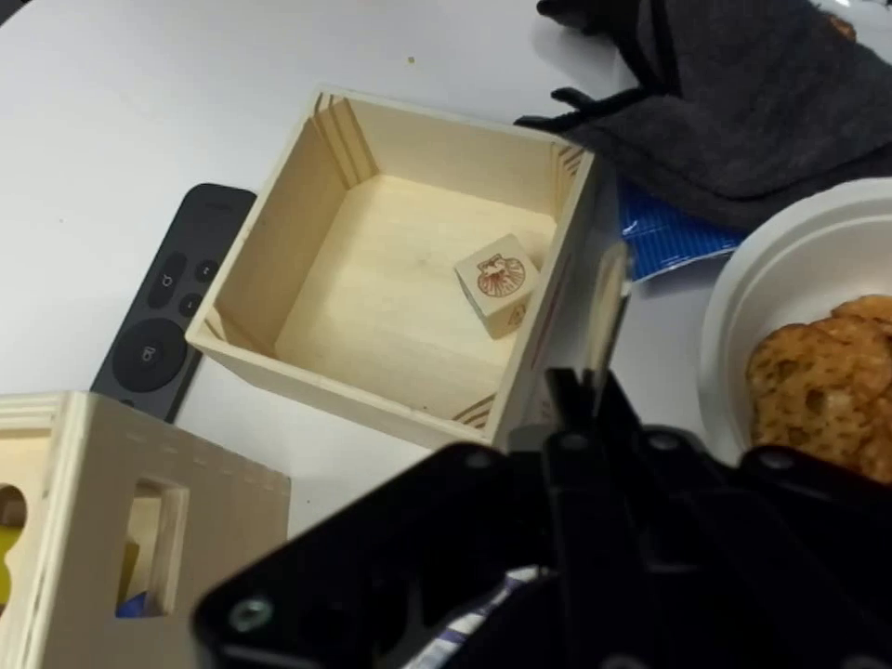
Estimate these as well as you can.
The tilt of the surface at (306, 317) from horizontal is 2°.
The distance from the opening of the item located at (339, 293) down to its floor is 58mm.
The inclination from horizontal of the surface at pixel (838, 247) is 71°.
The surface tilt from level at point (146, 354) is 1°.
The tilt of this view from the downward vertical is 23°.
